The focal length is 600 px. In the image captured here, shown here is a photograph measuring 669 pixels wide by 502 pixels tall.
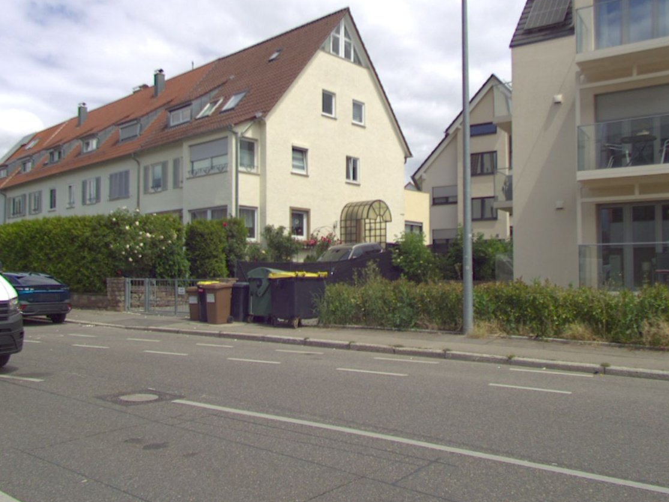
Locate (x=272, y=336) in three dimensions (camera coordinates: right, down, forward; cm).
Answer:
(-137, 183, 1312)

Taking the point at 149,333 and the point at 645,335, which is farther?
the point at 149,333

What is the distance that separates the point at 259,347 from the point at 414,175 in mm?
29291

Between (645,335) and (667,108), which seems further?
(667,108)

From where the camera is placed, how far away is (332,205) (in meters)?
29.1

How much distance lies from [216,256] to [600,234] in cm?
1298

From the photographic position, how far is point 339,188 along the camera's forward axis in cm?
2957

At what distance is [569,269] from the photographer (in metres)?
15.9

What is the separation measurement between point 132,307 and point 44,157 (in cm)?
3038

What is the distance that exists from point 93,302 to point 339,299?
1038 centimetres

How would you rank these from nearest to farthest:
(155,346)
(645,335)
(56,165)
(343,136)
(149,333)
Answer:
(645,335)
(155,346)
(149,333)
(343,136)
(56,165)

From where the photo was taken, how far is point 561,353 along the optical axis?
10.3 metres

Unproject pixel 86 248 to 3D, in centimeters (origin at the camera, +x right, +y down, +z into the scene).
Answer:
(-879, -7, 2063)

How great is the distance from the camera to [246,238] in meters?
24.2

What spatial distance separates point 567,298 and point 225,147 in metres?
17.2

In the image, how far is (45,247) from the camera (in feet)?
72.1

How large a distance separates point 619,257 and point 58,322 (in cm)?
1572

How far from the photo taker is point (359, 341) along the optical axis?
12082 millimetres

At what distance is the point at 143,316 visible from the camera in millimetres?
18671

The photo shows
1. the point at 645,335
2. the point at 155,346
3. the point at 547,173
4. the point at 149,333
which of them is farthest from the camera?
the point at 547,173

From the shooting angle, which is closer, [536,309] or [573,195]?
[536,309]

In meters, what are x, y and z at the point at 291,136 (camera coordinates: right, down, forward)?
(-1.99, -5.03, 27.05)

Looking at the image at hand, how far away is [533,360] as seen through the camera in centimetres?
989
